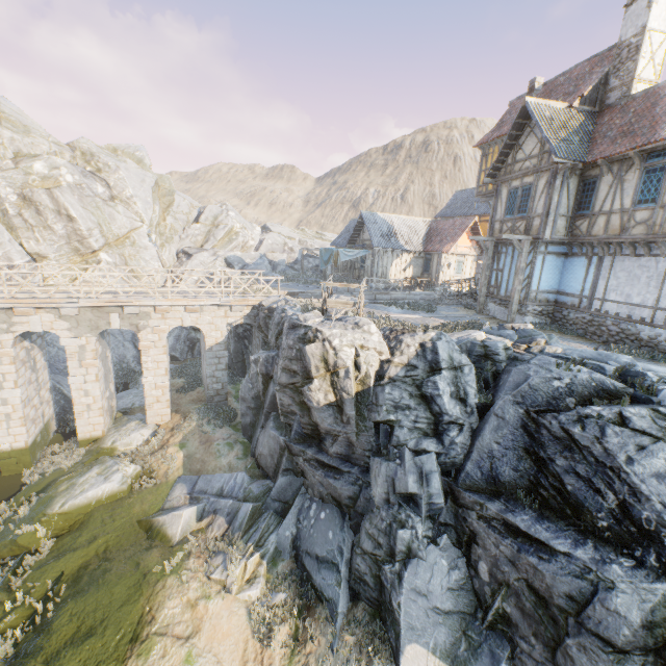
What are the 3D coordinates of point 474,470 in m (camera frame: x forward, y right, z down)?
(9.45, 4.00, 3.91)

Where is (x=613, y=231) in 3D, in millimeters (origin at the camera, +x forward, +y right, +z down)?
(12695, 10692, -3868)

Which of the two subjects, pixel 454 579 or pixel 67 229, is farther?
pixel 67 229

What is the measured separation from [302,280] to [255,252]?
897 centimetres

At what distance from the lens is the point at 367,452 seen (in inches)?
430

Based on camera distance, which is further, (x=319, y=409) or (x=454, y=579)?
(x=319, y=409)

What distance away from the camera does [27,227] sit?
2536 cm

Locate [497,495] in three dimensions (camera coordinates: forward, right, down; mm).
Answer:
(9039, 4477, 4421)

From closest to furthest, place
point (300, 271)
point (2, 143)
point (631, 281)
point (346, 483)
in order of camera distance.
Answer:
point (346, 483) → point (631, 281) → point (2, 143) → point (300, 271)

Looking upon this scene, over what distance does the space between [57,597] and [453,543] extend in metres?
11.8

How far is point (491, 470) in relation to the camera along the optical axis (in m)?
9.28

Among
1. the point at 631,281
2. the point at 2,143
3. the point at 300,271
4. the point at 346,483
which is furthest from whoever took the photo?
the point at 300,271

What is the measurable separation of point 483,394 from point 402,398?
2487mm

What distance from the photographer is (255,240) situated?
3828 centimetres

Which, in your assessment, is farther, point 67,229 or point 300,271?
point 300,271

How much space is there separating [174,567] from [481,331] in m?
12.7

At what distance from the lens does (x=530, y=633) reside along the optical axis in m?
7.62

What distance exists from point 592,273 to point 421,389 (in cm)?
998

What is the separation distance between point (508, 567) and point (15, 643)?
1301cm

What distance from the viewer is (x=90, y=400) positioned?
53.2 ft

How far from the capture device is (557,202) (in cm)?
1415

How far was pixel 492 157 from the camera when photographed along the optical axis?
20.3 m

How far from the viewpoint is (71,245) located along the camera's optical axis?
27000 mm
